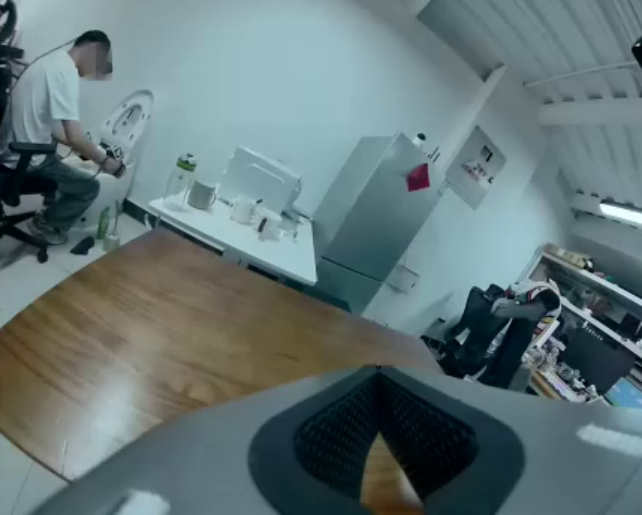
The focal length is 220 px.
**Question:** Say how far the surface at 391,310 is from the surface at 273,98.
**Answer:** 2.09 m

**Question:** Determine whether the surface at 406,325 or the surface at 347,128 is closer to the camera.
**Answer:** the surface at 347,128

**Question:** Is the surface at 391,310 in excess of 1 m from the lens?
**Answer:** yes

**Question:** What depth would a depth sensor at the camera report for the surface at 475,192?
**Answer:** 1.69 m

**Question:** Estimate the distance between the camera and the surface at 285,80.
**Answer:** 1.52 m

**Question:** What's the camera depth reading for the surface at 273,98?
**Answer:** 1.56 m

**Question:** what depth is the surface at 322,129 at
**Answer:** 1.65 m

